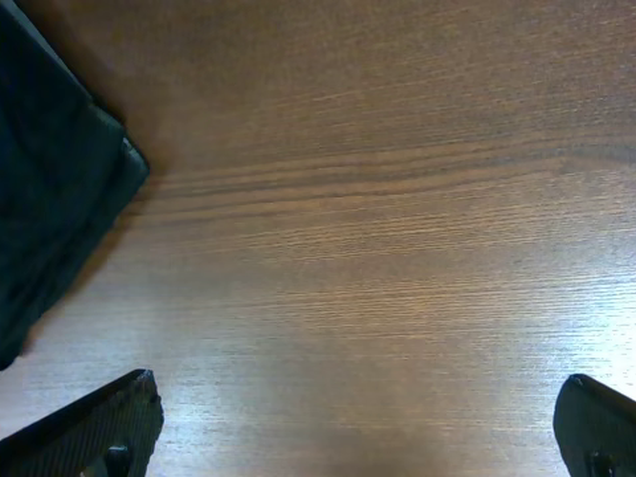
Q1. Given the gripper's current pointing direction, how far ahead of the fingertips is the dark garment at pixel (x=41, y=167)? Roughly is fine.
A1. 0.25 m.

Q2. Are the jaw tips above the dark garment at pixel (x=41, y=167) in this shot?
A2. No.

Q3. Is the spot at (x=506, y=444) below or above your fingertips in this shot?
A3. Below.

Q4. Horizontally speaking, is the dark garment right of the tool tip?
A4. No.

